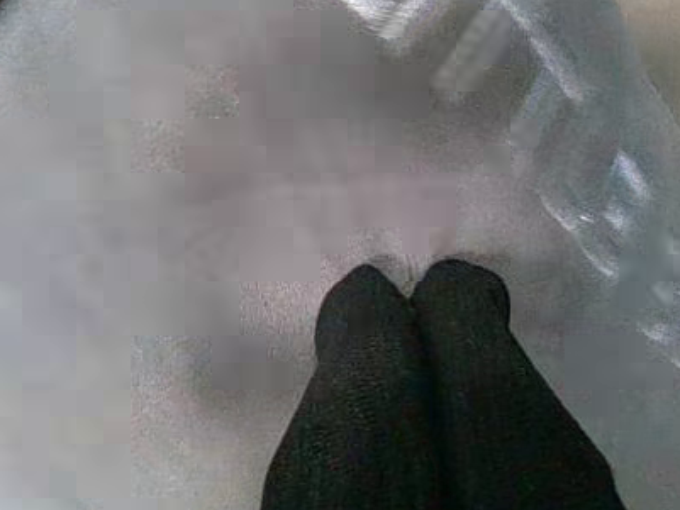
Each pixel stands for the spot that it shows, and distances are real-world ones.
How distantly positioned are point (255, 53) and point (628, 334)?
0.074m

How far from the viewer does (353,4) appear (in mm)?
93

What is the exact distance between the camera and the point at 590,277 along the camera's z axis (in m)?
0.109

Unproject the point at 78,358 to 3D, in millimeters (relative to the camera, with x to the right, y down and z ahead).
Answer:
(-41, 16, 108)

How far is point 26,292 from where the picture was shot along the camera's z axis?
0.106 m

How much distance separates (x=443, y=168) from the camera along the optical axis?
100 mm

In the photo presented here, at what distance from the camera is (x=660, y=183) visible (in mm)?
109

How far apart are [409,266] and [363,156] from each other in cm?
1.8

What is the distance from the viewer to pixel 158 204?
101mm

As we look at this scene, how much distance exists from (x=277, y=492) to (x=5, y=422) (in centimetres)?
7.1

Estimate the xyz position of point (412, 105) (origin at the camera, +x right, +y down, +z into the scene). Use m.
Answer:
(0.010, -0.021, 0.097)

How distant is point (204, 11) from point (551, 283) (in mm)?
66

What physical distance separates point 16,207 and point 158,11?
0.117 feet

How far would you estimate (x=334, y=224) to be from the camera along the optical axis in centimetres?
10.2

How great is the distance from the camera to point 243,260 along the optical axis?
104mm

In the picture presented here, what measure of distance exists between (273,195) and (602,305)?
5.6cm

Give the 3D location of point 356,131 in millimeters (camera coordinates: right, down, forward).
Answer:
(2, -17, 98)

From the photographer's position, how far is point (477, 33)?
3.72 inches
